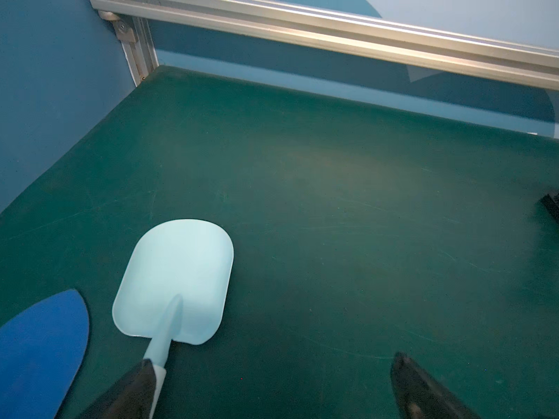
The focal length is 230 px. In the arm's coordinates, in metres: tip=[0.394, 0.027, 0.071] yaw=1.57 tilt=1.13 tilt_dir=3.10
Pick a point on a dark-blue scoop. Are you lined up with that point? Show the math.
Dark-blue scoop: at (23, 359)
Spot straight below the gripper: (260, 389)
Gap right in the image ≈ -0.136 m
Gap up in the image ≈ 0.013 m
Image right, in the arm's axes = (cos(yaw), sin(yaw)) = (cos(1.57), sin(1.57)) = (0.001, 1.000)
Image up, in the arm's axes = (-sin(yaw), cos(yaw)) = (-1.000, 0.001)
Move = gap right * image right + gap up * image up = -0.136 * (0.001, 1.000) + 0.013 * (-1.000, 0.001) = (-0.013, -0.136) m
Goal = tip + move = (0.394, 0.027) + (-0.013, -0.136) = (0.381, -0.109) m
Length of the move = sqrt((-0.013)^2 + (-0.136)^2) = 0.137 m
Lined up (within 0.02 m)? 0.137 >= 0.02, so no
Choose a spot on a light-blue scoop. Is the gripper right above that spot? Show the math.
Light-blue scoop: at (175, 283)
Spot straight below the gripper: (260, 389)
Gap right in the image ≈ -0.059 m
Gap up in the image ≈ 0.055 m
Image right, in the arm's axes = (cos(yaw), sin(yaw)) = (cos(1.57), sin(1.57)) = (0.001, 1.000)
Image up, in the arm's axes = (-sin(yaw), cos(yaw)) = (-1.000, 0.001)
Move = gap right * image right + gap up * image up = -0.059 * (0.001, 1.000) + 0.055 * (-1.000, 0.001) = (-0.055, -0.059) m
Goal = tip + move = (0.394, 0.027) + (-0.055, -0.059) = (0.339, -0.032) m
Length of the move = sqrt((-0.055)^2 + (-0.059)^2) = 0.081 m
Lined up (within 0.02 m)? 0.081 >= 0.02, so no
